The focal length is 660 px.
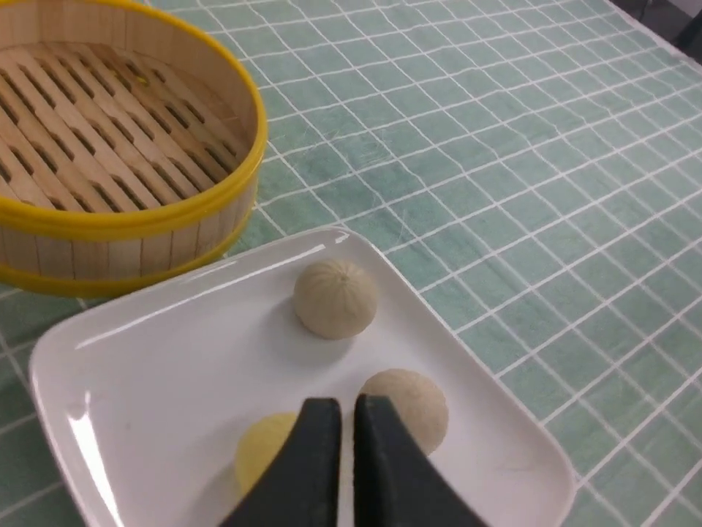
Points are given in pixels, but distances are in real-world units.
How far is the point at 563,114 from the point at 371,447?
65.7 centimetres

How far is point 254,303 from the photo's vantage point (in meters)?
0.415

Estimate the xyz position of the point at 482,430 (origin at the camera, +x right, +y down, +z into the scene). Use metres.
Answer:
(0.080, 0.101, 0.404)

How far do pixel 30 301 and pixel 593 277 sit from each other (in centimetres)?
41.1

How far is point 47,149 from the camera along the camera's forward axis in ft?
1.364

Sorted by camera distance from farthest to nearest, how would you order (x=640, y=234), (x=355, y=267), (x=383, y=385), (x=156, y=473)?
(x=640, y=234), (x=355, y=267), (x=383, y=385), (x=156, y=473)

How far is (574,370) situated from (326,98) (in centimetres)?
30.8

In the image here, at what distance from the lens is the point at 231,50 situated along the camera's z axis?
0.589 metres

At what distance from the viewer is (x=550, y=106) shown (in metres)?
0.696

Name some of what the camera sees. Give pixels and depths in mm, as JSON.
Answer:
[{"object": "pale yellow bun", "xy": [257, 449], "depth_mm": 322}, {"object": "white plate", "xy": [159, 365], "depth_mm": 367}, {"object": "bamboo steamer", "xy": [71, 248], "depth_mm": 353}]

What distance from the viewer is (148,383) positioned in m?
0.358

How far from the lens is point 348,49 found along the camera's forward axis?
2.133 ft

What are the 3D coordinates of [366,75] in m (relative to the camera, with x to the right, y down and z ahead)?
(0.015, -0.178, 0.629)

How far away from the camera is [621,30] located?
2.889 feet

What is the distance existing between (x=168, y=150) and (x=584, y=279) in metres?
0.333

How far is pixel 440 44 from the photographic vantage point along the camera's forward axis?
71.3 centimetres

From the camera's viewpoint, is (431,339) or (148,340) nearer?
(148,340)
